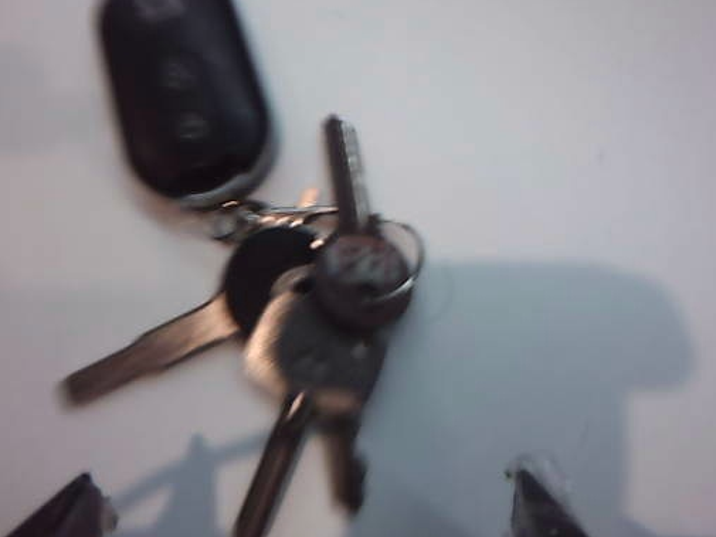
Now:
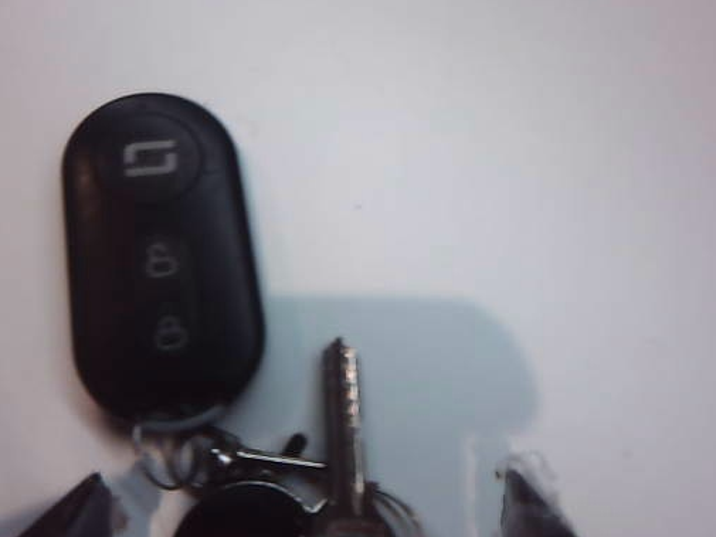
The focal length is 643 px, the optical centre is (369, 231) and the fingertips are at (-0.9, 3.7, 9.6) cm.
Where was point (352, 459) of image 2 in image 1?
[353, 195]
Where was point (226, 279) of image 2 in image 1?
[228, 80]
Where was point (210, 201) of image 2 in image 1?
[207, 25]
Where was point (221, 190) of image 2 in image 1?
[216, 16]
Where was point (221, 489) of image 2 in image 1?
[253, 235]
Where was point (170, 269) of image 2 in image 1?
[185, 80]
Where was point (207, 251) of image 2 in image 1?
[211, 61]
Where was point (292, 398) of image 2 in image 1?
[305, 171]
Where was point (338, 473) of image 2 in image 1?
[343, 207]
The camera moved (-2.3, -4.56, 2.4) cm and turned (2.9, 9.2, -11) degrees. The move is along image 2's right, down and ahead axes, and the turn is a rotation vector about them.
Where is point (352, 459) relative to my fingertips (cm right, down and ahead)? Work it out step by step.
Same point in image 1: (353, 195)
Lens distortion: small
Corrected for the turn = (353, 195) rotated by (-2.9, -9.2, 11) degrees = (253, 215)
Disparity in y = 215 - 459 = -244 px
Pixels from centre = 215 - 231 = -16 px
Depth = (focal length * move down - pixels from centre * move ahead) / disparity = (643 * (-4.56) - (-16) * 2.4) / (-244) = (-2932.08 - (-38.4)) / (-244) = -2893.68 / (-244) = 11.9 cm
Right of the camera = (x - centre x) * depth / focal length = (352 - 369) * 11.9 / 643 = -0.3 cm
Down from the camera = (y - centre y) * depth / focal length = (459 - 231) * 11.9 / 643 = 4.2 cm
Offset = (right, down, depth) - fingertips = (-0.3, 4.2, 11.9) - (-0.9, 3.7, 9.6) = (0.6, 0.5, 2.3) cm
If I closed now, would that point be between the fingertips? no
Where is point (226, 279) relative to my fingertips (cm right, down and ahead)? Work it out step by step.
Same point in image 1: (228, 80)
Lens distortion: small
Corrected for the turn = (228, 80) rotated by (-2.9, -9.2, 11) degrees = (148, 73)
Disparity in y = 73 - 279 = -206 px
Pixels from centre = 73 - 231 = -158 px
Depth = (focal length * move down - pixels from centre * move ahead) / disparity = (643 * (-4.56) - (-158) * 2.4) / (-206) = (-2932.08 - (-379.2)) / (-206) = -2552.88 / (-206) = 12.4 cm
Right of the camera = (x - centre x) * depth / focal length = (226 - 369) * 12.4 / 643 = -2.8 cm
Down from the camera = (y - centre y) * depth / focal length = (279 - 231) * 12.4 / 643 = 0.9 cm
Offset = (right, down, depth) - fingertips = (-2.8, 0.9, 12.4) - (-0.9, 3.7, 9.6) = (-1.9, -2.8, 2.8) cm
If I closed now, would that point be between the fingertips? no
